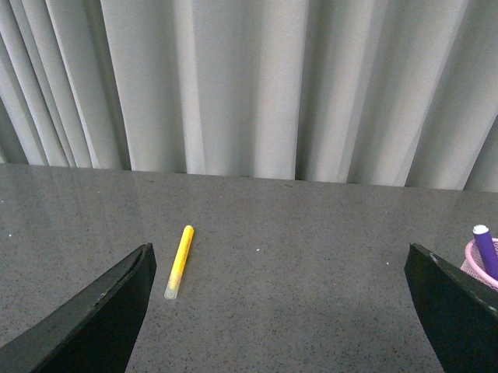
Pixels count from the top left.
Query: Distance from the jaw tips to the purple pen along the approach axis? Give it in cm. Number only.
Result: 19.6
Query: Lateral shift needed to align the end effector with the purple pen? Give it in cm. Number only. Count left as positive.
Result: -25.1
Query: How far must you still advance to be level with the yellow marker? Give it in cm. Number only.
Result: 22.9
